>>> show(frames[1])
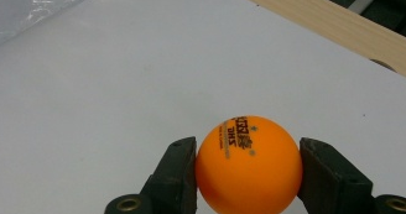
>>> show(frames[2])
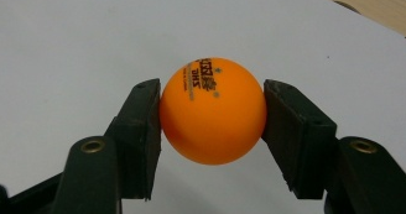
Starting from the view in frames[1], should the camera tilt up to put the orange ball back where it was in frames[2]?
no
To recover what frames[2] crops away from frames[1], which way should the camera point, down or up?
up
